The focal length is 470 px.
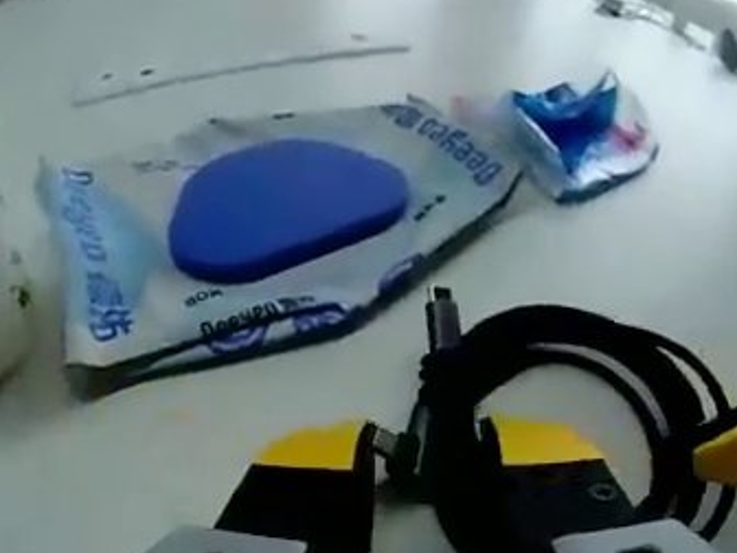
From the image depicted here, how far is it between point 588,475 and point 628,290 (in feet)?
0.48

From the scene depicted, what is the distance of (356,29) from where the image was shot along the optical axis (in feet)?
1.37

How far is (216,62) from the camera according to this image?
12.88 inches

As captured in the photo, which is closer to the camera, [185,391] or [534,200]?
[185,391]

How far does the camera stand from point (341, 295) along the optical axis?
169mm

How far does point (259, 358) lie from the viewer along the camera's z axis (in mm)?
154

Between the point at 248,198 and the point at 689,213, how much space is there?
0.870 feet

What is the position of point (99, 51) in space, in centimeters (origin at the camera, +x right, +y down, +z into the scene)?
(-25.4, -19.5, 34.0)

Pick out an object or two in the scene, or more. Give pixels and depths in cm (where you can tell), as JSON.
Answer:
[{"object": "coiled black cable", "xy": [577, 385]}, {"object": "wipes pack", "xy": [255, 231], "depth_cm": 18.0}]

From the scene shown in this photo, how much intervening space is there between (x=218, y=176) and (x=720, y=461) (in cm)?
21.8

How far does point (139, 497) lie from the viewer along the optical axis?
114mm

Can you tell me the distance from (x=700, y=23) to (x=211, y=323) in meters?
2.43

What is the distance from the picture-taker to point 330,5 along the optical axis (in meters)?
0.48

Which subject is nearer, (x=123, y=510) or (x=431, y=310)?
(x=123, y=510)

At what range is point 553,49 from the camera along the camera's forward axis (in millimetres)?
472

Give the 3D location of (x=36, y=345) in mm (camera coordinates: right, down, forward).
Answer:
(-125, 29, 141)

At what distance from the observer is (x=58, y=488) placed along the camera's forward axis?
109 mm
